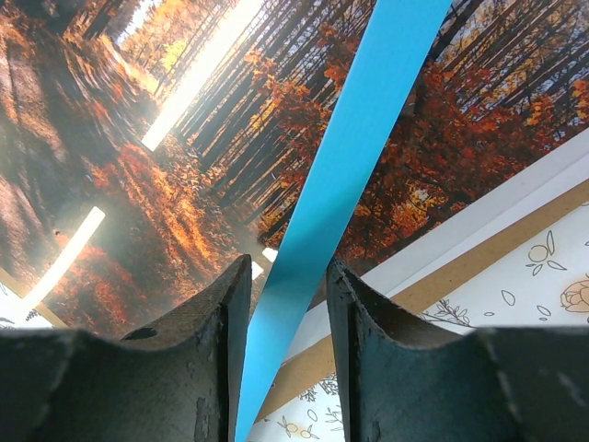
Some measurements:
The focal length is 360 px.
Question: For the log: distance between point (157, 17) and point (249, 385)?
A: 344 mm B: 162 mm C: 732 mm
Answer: B

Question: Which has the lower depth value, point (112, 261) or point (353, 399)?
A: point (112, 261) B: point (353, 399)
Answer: B

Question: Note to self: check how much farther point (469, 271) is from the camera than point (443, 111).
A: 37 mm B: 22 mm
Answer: B

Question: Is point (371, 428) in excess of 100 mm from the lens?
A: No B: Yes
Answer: A

